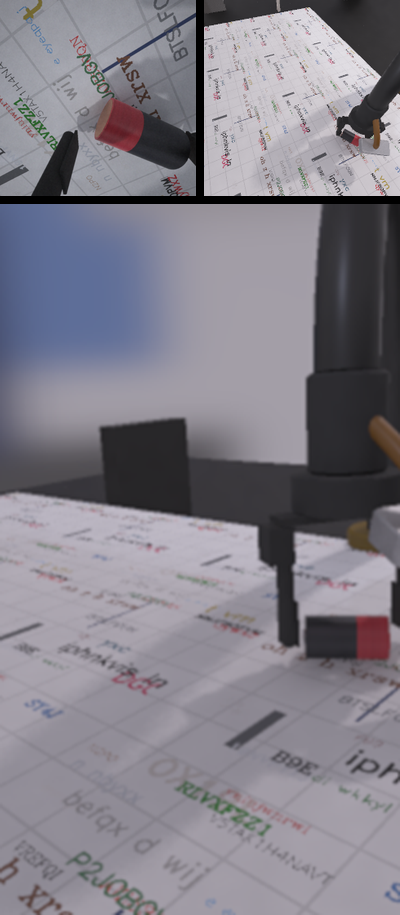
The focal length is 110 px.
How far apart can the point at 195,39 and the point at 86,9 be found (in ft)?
0.270

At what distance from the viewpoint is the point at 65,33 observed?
3.26 inches

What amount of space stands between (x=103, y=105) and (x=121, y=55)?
0.044 m

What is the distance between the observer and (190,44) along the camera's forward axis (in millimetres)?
83

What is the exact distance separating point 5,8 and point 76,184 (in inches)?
6.74

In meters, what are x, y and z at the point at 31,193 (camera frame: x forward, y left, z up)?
(0.133, 0.078, -0.111)

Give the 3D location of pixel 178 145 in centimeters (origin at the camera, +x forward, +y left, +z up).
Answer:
(7.3, -5.4, -3.1)

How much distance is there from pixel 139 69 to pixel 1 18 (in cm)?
10.7

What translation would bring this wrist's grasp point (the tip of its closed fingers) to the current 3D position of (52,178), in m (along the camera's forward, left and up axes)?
(-0.038, 0.048, -0.004)

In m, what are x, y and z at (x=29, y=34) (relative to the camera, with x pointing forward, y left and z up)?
(0.084, 0.051, 0.047)

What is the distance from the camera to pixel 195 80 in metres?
0.090

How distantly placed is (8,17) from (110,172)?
0.533 ft

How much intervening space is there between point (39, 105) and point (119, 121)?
0.072 meters

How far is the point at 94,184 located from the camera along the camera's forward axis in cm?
12.7

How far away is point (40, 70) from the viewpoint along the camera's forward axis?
9.1 centimetres

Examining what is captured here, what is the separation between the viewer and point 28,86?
9.5 centimetres

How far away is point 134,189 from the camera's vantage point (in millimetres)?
128

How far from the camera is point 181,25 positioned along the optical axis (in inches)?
3.11

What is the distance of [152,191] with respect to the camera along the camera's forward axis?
0.128 metres
